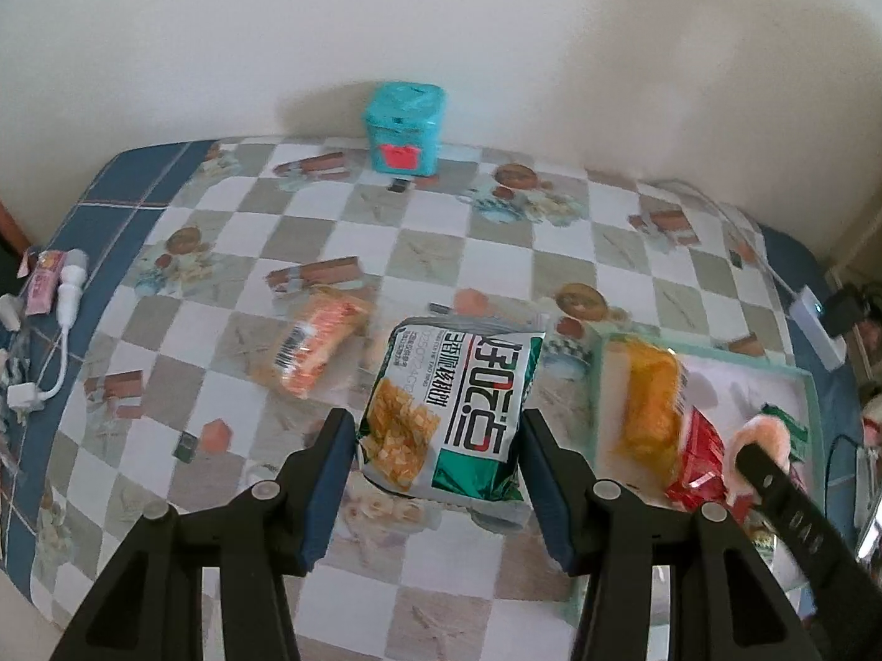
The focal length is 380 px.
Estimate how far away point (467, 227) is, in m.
0.377
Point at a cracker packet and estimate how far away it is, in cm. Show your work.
Position in the image: (449, 393)
Edge pixels: (371, 390), (518, 424)
Apparent span = sqrt((518 - 371)^2 + (424 - 390)^2) = 151 px
Physical span ≈ 4.4 cm
Depth = focal length * physical span / apparent span = 380 * 4.4 / 151 = 11.1 cm
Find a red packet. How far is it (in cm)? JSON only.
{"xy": [697, 483], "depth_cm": 20.3}
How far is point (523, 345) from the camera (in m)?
0.114
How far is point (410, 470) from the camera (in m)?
0.101
